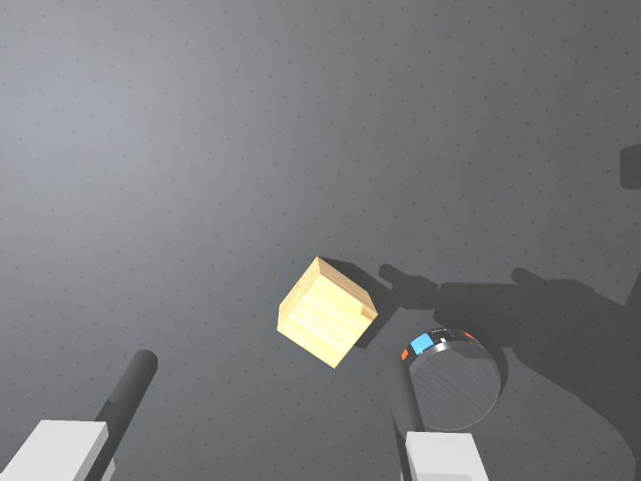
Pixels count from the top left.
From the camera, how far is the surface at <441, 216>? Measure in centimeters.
39.3 cm
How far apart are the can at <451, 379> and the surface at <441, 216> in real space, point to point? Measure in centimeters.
13.9 cm
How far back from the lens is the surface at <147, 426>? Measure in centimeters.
42.2 cm
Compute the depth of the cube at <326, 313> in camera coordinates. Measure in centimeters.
34.8 cm
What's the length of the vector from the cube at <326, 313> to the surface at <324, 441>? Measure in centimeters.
16.1 cm
